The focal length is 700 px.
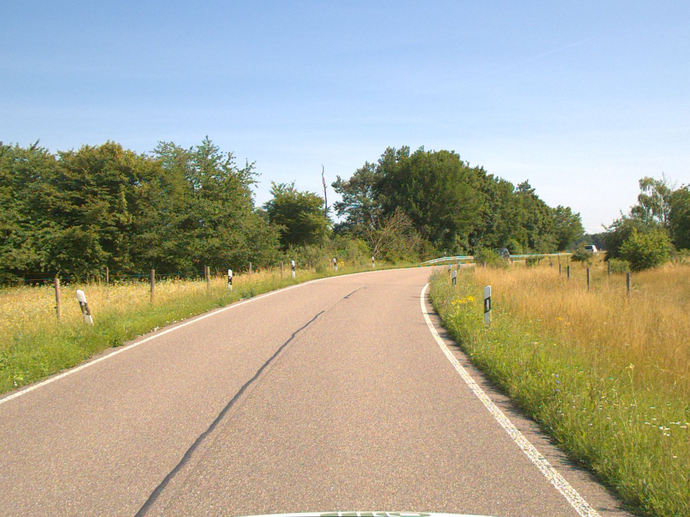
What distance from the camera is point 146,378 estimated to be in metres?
8.91

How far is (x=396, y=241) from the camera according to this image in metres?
73.8

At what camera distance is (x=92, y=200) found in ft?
156

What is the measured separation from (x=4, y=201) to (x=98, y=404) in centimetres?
4473

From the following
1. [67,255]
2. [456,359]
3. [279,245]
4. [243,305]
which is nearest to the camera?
[456,359]

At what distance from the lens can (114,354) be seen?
1131 centimetres

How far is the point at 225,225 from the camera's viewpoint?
5218 cm

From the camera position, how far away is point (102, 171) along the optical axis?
48.3m

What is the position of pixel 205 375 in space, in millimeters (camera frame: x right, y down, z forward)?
(-1799, 1437, 9010)

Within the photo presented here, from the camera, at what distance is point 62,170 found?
155 ft

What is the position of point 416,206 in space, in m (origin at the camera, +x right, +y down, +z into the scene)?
(8.16, -5.66, 79.88)

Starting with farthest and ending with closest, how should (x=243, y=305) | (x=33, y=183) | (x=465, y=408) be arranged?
(x=33, y=183), (x=243, y=305), (x=465, y=408)

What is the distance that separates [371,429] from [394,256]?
5918 centimetres

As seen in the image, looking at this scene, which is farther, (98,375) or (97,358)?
(97,358)

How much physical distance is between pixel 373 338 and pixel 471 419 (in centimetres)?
623

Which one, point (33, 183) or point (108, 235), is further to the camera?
point (33, 183)

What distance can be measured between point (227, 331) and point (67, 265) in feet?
119

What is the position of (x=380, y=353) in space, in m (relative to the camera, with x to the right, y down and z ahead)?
(0.55, 1.41, 10.78)

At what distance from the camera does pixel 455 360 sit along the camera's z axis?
34.0ft

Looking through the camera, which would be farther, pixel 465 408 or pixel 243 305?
pixel 243 305

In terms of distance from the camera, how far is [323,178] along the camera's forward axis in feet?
198

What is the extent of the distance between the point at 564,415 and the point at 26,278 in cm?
4683

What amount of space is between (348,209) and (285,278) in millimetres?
46754
